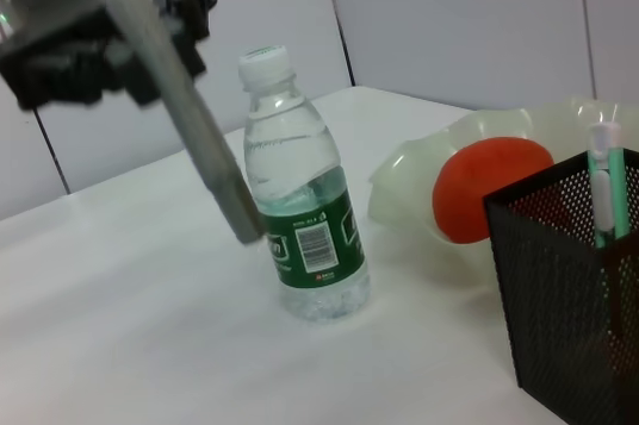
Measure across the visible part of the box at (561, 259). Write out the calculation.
Real span ≈ 11.9 cm
Edges: (561, 162), (561, 418)
Span in the image = 418 - 162 = 256 px
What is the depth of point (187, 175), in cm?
82.7
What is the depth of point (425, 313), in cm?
45.1
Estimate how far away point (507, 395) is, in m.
0.366
